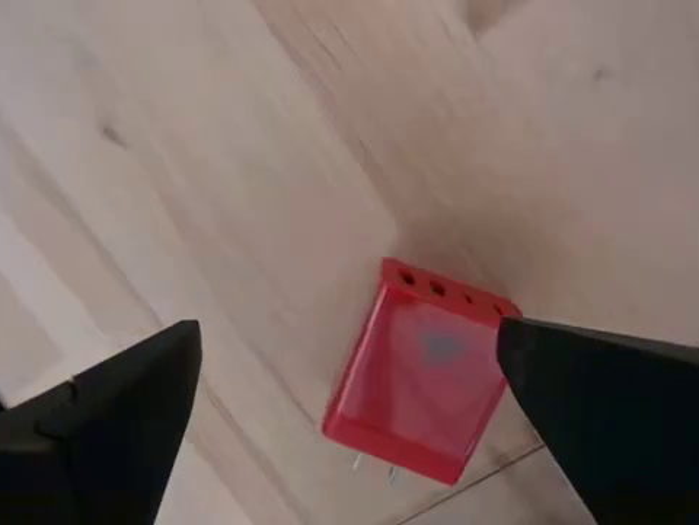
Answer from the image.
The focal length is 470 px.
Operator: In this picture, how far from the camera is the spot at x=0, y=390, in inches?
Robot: About 7.6 in.
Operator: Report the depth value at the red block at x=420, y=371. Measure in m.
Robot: About 0.138 m.
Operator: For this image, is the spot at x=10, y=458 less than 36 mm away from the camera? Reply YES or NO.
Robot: NO.
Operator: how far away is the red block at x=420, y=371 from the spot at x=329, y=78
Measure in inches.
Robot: About 3.6 in.
